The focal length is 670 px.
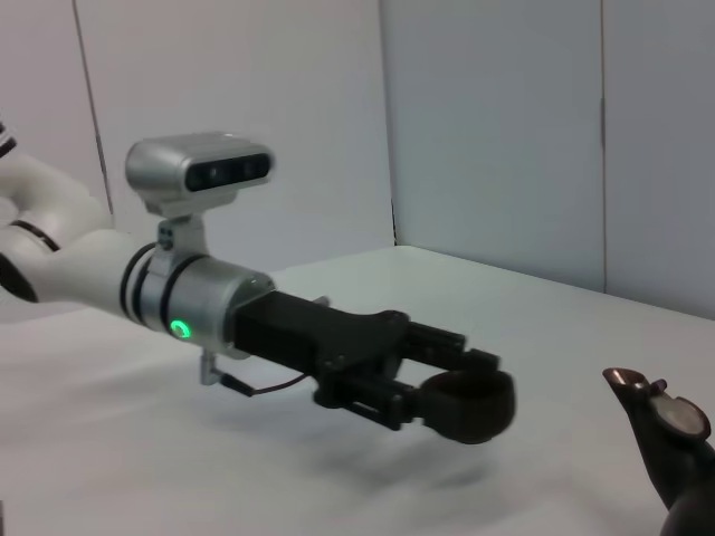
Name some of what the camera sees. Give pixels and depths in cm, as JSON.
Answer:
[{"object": "teacup", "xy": [470, 404], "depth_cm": 33.7}]

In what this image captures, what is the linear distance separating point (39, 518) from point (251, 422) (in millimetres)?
147

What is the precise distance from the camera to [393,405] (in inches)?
13.45

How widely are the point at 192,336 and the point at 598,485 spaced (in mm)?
253

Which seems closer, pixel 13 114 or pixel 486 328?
pixel 486 328

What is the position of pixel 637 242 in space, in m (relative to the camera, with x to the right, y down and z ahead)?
(0.272, -0.027, 0.681)

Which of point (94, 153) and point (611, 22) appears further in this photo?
point (94, 153)

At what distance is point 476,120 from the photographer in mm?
837

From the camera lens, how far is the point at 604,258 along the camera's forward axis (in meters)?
0.720

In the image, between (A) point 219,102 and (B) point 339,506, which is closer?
(B) point 339,506

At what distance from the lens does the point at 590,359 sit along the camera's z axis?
0.555m

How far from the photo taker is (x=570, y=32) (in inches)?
27.23

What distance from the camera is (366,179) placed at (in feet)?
3.261

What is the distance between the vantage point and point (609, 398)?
48.4cm

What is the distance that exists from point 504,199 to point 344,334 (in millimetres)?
499

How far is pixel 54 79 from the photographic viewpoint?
2.521 feet

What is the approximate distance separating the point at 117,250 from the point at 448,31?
0.552 meters

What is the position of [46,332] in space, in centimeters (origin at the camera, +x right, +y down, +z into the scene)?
(-34.8, 6.9, 74.7)
